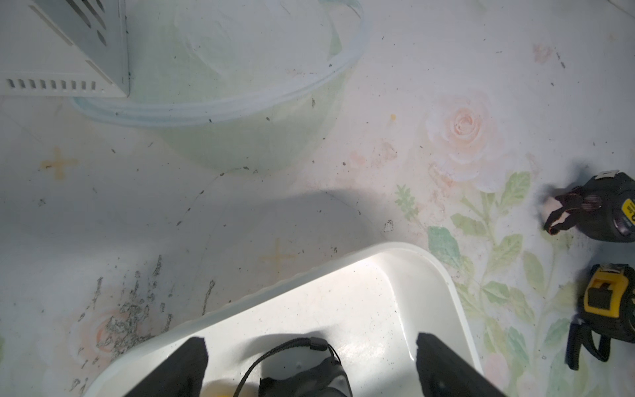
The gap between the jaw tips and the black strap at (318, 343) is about twelve centimetres.
